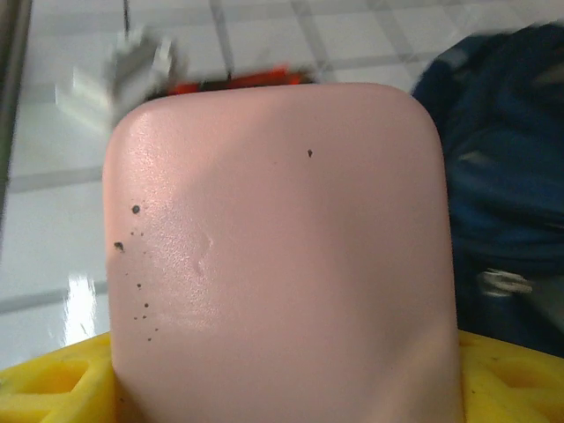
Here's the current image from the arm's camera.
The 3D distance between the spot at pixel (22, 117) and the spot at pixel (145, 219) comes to 33 cm.
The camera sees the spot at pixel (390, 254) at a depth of 6 cm.
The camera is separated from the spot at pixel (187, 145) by 7 cm.
